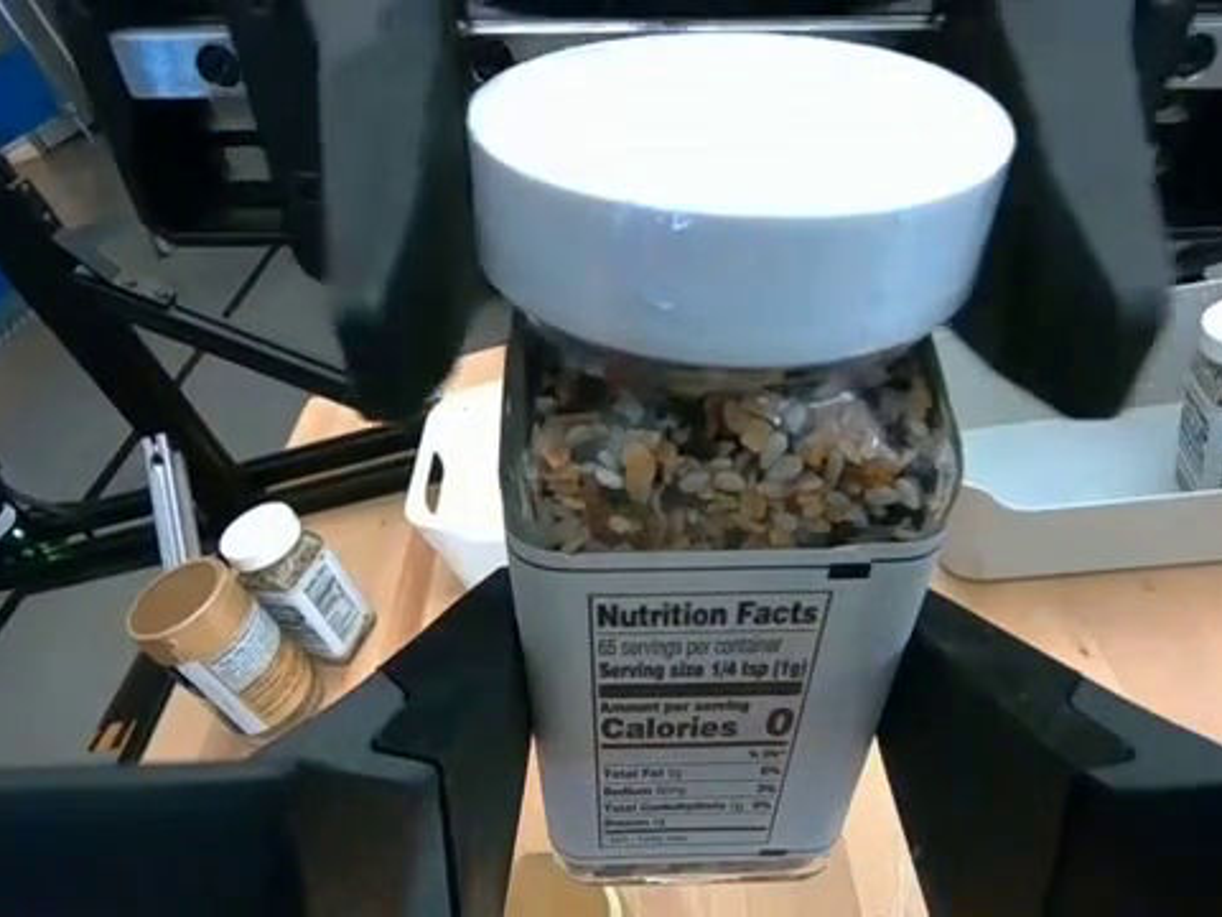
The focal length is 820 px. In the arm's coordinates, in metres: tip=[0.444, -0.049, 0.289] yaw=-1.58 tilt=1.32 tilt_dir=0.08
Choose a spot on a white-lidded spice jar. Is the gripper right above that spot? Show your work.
White-lidded spice jar: pixel (734, 485)
Where the gripper would land: (709, 602)
Error right in the picture ≈ 0.010 m
Error up in the picture ≈ -0.023 m (as if seen from straight overhead; perspective puts the point's pixel above the landing spot)
Picture right, in the arm's axes = (cos(yaw), sin(yaw)) = (cos(-1.58), sin(-1.58)) = (-0.009, -1.000)
Picture up, in the arm's axes = (-sin(yaw), cos(yaw)) = (1.000, -0.009)
Move = error right × picture right + error up × picture up = 0.010 × (-0.009, -1.000) + (-0.023) × (1.000, -0.009) = (-0.023, -0.010) m
Target = tip + move = (0.444, -0.049) + (-0.023, -0.010) = (0.421, -0.059) m
Distance to move = √((-0.023)² + (-0.010)²) = 0.025 m
Lined up (within 0.02 m)? 0.025 ≥ 0.02, so no
